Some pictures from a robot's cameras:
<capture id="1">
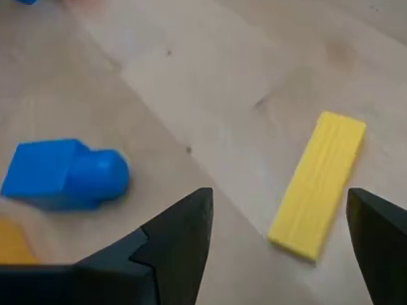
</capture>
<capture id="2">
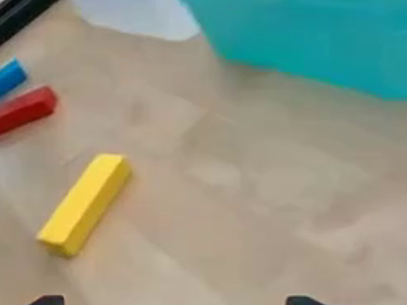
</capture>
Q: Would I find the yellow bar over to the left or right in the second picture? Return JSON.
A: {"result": "left"}
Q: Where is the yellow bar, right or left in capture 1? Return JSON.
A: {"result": "right"}
